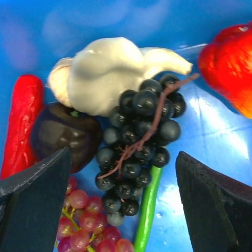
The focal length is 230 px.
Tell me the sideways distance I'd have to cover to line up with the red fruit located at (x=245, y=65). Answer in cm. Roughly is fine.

8 cm right

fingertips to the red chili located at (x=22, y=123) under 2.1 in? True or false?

False

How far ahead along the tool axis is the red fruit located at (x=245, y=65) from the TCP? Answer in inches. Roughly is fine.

2 in

